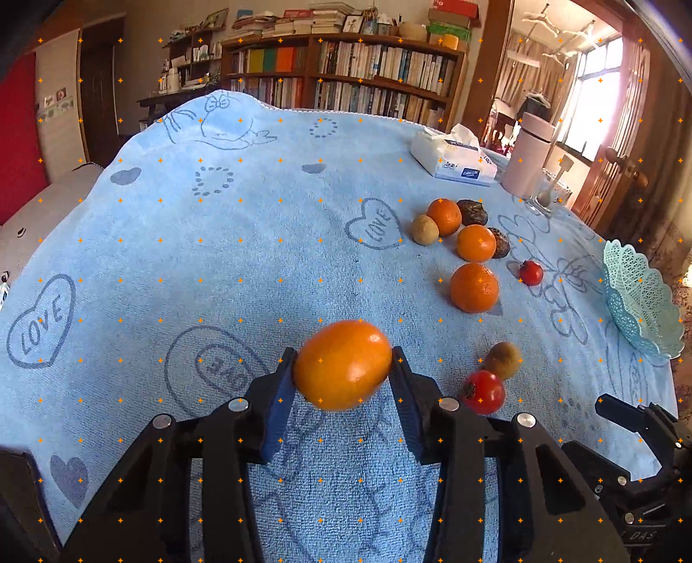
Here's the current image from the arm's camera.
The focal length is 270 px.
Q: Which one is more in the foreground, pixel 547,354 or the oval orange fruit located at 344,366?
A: The oval orange fruit located at 344,366.
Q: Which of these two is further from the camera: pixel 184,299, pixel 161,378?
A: Pixel 184,299.
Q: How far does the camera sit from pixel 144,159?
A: Around 8.2 inches.
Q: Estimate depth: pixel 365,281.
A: Around 7.9 inches.
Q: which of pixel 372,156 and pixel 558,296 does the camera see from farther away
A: Pixel 372,156.
